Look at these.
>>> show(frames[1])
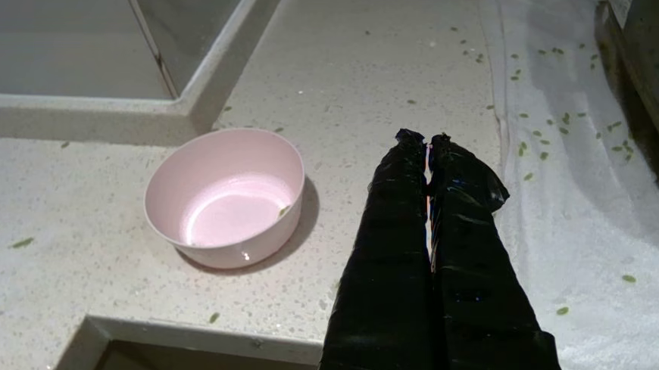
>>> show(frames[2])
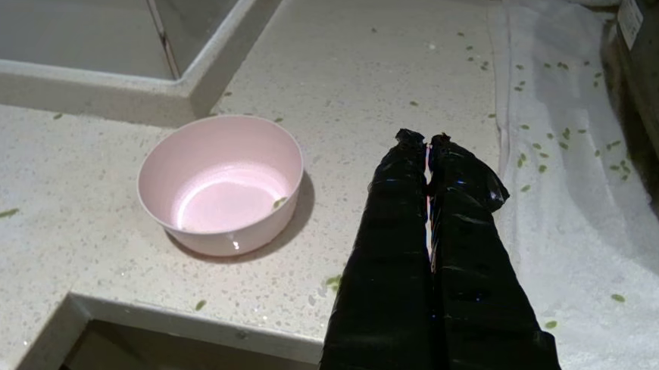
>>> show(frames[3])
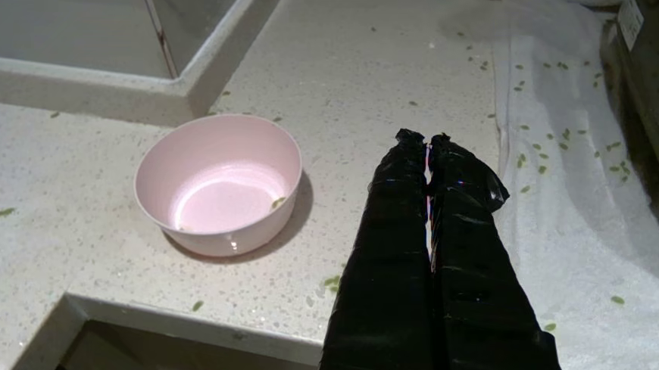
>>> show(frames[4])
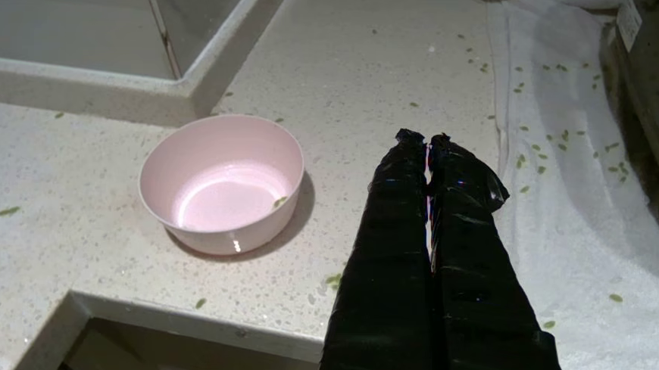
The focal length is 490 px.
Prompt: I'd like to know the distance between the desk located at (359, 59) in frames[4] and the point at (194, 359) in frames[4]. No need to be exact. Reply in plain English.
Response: The distance is about 345 mm.

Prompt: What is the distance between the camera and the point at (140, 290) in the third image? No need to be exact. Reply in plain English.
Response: Somewhere near 374 mm.

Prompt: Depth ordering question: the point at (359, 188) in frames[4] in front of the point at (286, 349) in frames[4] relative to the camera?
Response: no

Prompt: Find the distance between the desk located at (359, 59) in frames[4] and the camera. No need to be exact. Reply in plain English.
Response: The depth is 551 mm.

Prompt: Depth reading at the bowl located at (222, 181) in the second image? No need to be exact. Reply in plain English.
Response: About 427 mm.

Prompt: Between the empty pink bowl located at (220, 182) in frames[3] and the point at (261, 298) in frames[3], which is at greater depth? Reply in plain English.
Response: the empty pink bowl located at (220, 182) in frames[3]

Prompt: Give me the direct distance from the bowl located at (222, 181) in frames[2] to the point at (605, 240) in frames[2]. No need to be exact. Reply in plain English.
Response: 312 mm or so.

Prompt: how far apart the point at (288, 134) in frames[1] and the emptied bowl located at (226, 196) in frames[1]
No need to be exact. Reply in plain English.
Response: Roughly 88 mm.

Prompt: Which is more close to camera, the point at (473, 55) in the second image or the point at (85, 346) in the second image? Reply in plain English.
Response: The point at (85, 346) in the second image, by the look of it.

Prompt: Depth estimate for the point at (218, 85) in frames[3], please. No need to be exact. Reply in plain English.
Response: The point at (218, 85) in frames[3] sits about 496 mm away.

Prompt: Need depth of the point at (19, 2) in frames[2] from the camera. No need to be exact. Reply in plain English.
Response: Somewhere near 434 mm.

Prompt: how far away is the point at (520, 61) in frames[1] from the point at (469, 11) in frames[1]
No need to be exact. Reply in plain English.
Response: I get 127 mm.

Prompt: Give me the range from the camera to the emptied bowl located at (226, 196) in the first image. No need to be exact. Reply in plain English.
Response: About 433 mm.

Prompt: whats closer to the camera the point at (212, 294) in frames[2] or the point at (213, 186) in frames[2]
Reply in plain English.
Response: The point at (212, 294) in frames[2] is the nearer one.

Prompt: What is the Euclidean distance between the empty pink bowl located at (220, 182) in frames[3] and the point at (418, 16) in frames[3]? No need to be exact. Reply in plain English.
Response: It's about 334 mm.

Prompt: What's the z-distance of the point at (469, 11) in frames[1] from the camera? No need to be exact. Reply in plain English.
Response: Roughly 598 mm.

